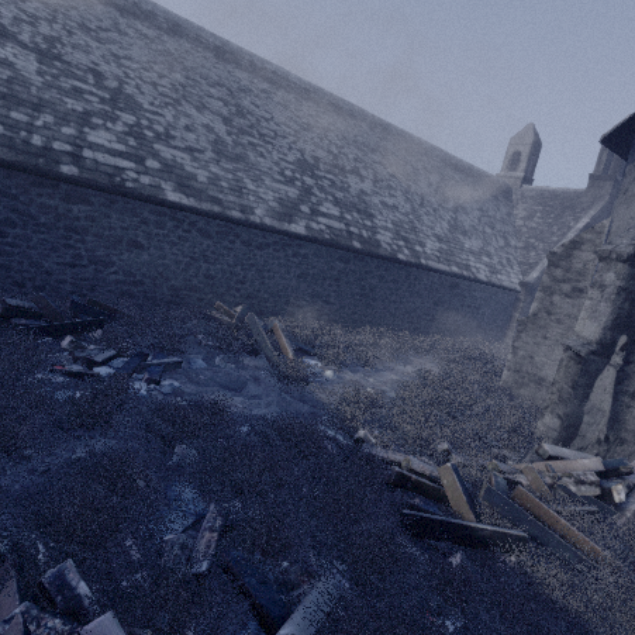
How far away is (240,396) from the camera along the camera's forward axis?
7900 mm

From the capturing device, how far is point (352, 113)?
63.9 feet

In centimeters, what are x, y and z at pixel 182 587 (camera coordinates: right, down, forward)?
(-102, 203, 373)

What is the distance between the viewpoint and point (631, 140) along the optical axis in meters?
10.8

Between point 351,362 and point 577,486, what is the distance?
5969 mm

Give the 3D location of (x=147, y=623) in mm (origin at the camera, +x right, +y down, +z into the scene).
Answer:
(-1083, 1931, 3164)

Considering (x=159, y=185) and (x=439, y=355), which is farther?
(x=439, y=355)

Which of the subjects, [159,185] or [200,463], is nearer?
[200,463]

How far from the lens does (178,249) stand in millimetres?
10923

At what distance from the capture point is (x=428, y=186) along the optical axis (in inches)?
776

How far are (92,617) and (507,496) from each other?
470 centimetres

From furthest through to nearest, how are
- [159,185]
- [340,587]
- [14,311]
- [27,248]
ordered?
[159,185], [27,248], [14,311], [340,587]

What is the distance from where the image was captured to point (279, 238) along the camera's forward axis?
40.6 ft

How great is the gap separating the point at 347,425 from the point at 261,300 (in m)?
6.07

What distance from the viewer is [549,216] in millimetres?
23349

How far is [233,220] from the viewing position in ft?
36.9

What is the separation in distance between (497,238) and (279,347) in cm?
1511

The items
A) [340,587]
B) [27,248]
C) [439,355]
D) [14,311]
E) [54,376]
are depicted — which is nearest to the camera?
[340,587]

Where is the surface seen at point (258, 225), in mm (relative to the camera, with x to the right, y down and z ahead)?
(-1535, -2446, 11680)

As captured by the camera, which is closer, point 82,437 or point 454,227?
point 82,437

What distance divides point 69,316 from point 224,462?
18.2 feet

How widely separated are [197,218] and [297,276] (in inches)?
134

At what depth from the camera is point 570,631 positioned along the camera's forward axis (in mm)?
4029
